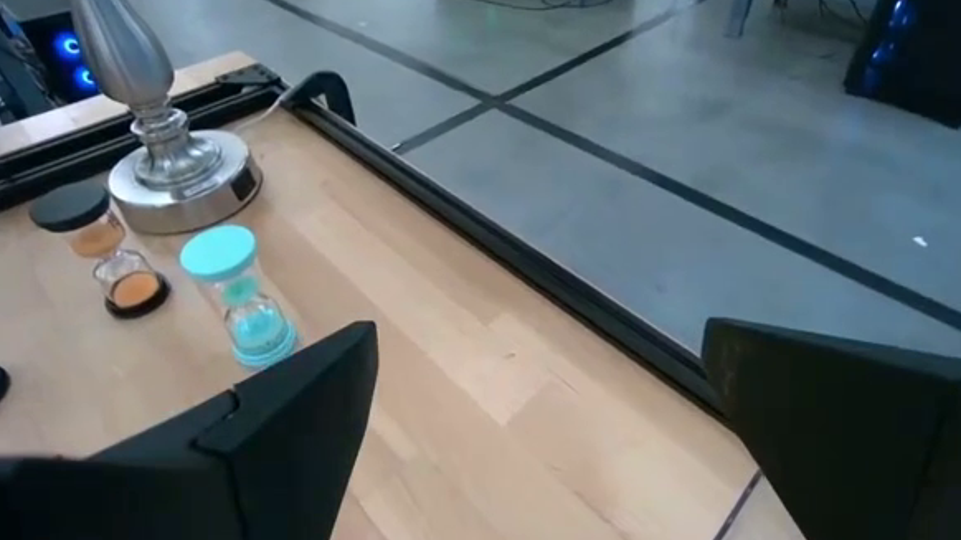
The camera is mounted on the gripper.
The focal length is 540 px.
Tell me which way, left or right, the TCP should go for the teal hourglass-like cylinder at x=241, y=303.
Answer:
left
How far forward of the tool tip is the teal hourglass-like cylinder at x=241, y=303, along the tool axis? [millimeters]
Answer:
226
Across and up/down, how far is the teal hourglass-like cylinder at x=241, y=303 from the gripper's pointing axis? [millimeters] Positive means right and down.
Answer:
-181, 100
